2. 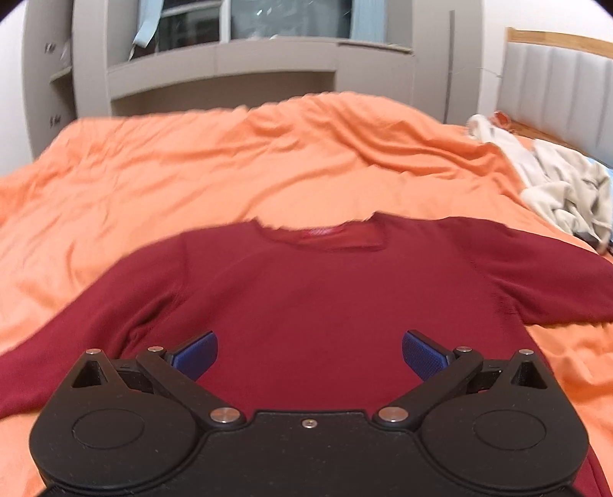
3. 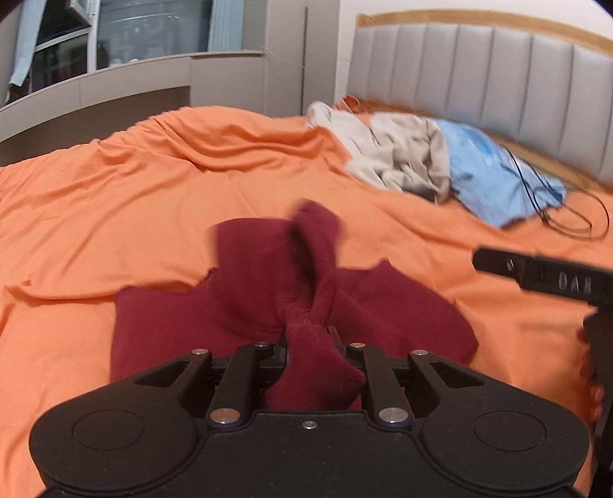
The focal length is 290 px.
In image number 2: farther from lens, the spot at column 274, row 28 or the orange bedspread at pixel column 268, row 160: the spot at column 274, row 28
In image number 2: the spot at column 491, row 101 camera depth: 135 centimeters
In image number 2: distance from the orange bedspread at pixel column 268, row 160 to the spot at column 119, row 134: 66 centimeters
